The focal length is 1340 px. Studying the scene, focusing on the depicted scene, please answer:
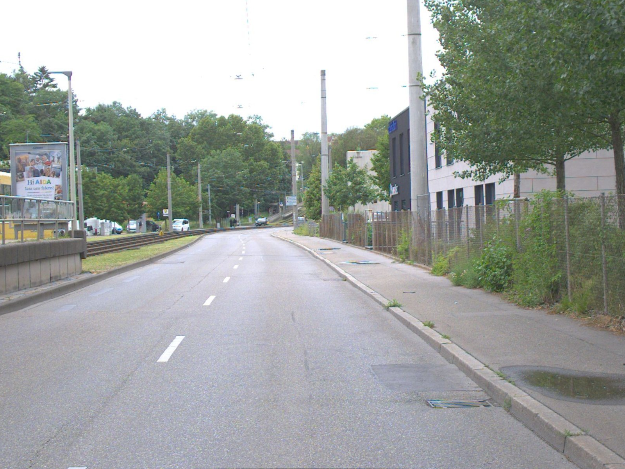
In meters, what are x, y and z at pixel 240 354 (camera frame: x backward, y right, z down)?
(-15.00, -0.80, 1.33)

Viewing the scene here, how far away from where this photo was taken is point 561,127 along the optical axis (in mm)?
23491

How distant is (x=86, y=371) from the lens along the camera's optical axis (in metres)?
13.3

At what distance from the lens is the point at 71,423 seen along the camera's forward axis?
389 inches

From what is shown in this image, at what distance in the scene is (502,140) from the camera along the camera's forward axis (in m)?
28.1

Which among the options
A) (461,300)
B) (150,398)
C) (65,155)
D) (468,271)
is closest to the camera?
(150,398)

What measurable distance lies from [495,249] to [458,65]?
158 inches

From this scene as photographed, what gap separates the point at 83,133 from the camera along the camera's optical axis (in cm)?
3340

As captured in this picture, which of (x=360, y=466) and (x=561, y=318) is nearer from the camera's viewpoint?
(x=360, y=466)

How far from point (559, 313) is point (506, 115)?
19.9ft

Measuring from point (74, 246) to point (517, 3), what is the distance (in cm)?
1180

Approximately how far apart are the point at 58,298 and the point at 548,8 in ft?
35.5

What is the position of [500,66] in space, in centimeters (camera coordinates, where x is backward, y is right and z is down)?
(-2365, 332, -295)

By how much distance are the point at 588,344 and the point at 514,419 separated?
4487 mm

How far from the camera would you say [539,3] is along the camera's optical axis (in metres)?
19.4

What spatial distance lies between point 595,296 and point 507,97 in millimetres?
6237

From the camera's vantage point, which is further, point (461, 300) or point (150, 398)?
point (461, 300)

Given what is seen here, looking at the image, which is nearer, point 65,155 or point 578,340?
point 578,340

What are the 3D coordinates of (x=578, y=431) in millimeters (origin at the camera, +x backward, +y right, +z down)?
(-8912, 1766, 1300)

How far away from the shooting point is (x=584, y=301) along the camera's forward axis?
17727 millimetres

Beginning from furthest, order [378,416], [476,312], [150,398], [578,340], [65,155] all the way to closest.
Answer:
[65,155], [476,312], [578,340], [150,398], [378,416]

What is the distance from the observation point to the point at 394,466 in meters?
8.17

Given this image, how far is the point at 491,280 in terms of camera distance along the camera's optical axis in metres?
25.9
